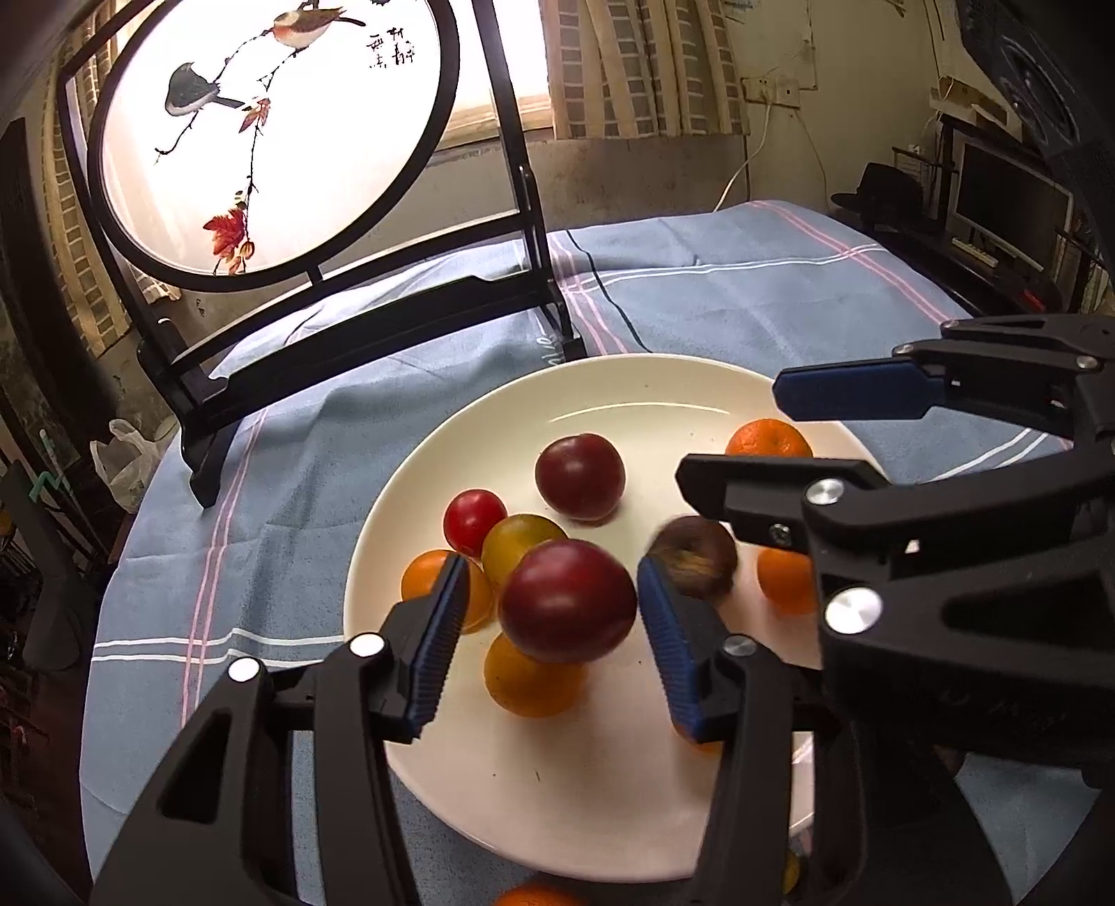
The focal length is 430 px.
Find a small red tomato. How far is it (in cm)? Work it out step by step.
Location: (578, 473)
Endpoints: (540, 454), (621, 495)
Span in pixels = sqrt((621 - 540)^2 + (495 - 454)^2) = 91 px
Actual span: about 4.2 cm
Depth = focal length * actual span / span in pixels = 430 * 4.2 / 91 = 19.8 cm
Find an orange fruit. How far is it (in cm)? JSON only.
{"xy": [528, 687], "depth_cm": 13.3}
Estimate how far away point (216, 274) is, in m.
0.228
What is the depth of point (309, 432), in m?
0.311
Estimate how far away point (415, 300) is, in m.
0.308
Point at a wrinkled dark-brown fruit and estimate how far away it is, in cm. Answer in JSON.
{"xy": [695, 548], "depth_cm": 14.0}
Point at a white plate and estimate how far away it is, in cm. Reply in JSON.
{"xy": [598, 791], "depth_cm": 12.2}
